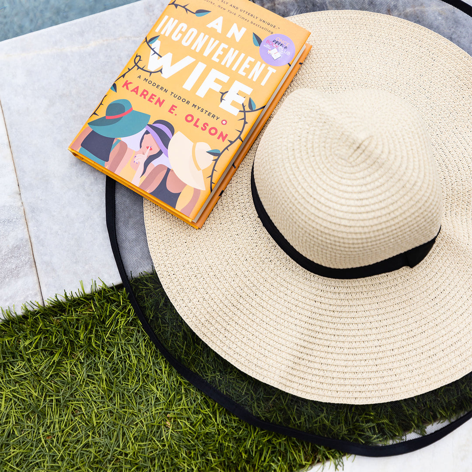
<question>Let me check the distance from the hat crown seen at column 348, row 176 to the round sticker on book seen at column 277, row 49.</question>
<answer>The real-world distance between the hat crown seen at column 348, row 176 and the round sticker on book seen at column 277, row 49 is approximately 20.0 cm.</answer>
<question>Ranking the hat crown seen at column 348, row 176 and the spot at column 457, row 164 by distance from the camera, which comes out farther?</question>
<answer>In terms of distance to the camera, between the hat crown seen at column 348, row 176 and the spot at column 457, row 164 the larger belongs to the spot at column 457, row 164.</answer>
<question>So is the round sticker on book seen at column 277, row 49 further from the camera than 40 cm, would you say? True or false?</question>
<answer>true</answer>
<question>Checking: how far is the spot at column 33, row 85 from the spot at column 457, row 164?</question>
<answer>The spot at column 33, row 85 and the spot at column 457, row 164 are 50.6 cm apart.</answer>
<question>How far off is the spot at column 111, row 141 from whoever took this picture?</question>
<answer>Seen from the camera, the spot at column 111, row 141 lies at a depth of 58.7 cm.</answer>
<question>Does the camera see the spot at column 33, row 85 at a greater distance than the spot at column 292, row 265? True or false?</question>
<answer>true</answer>
